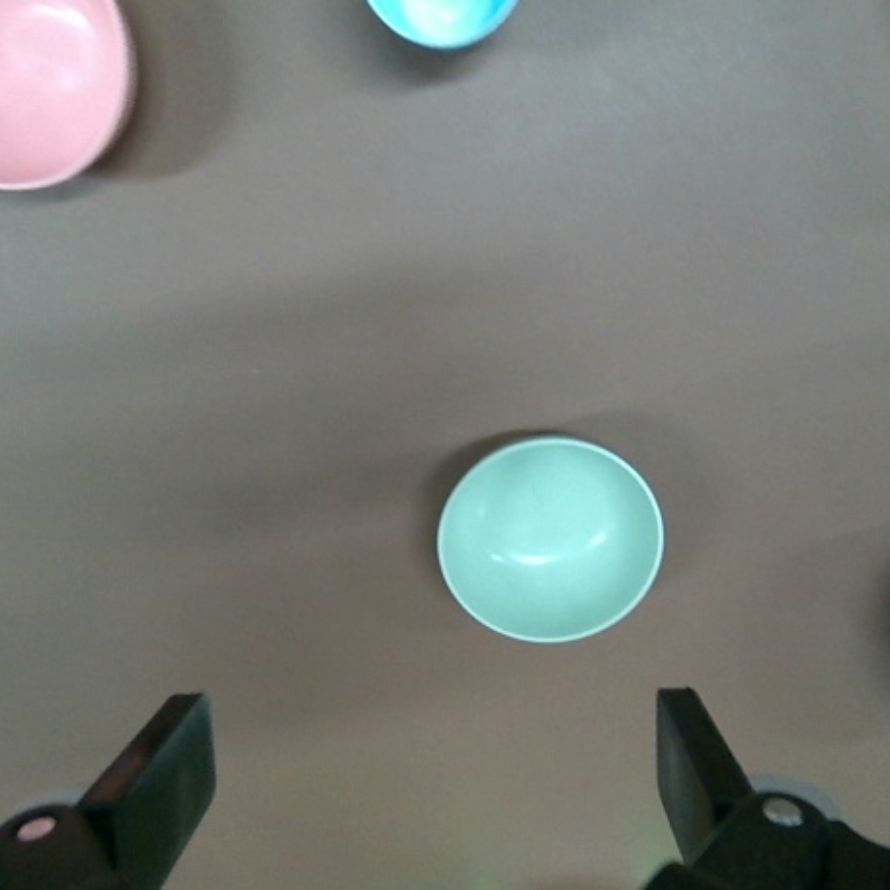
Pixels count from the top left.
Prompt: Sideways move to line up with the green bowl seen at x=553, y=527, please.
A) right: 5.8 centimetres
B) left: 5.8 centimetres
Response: A

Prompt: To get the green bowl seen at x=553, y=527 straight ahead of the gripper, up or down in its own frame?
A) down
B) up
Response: A

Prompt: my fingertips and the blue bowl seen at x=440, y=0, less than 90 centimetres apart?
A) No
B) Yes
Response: B

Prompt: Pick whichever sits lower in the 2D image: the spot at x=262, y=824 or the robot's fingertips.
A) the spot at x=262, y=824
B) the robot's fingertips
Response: A

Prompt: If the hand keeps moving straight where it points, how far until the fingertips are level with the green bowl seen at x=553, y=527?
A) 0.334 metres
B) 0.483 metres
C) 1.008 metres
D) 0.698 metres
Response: A

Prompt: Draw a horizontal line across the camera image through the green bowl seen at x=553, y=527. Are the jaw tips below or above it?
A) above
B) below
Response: B

